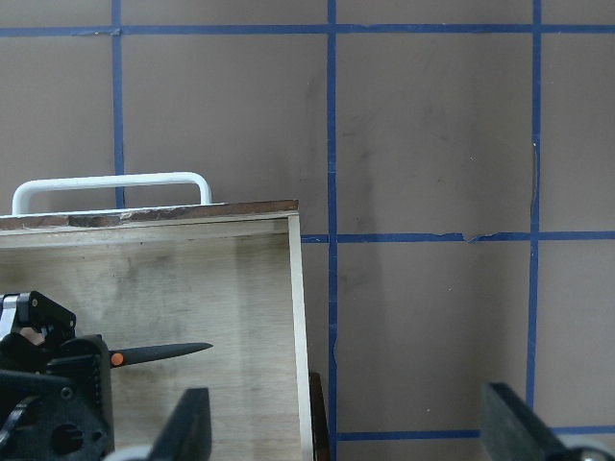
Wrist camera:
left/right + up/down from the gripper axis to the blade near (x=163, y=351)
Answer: Move the gripper 5.5 in to the left and 2.7 in down.
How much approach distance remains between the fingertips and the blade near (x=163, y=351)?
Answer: 8.5 in or so.
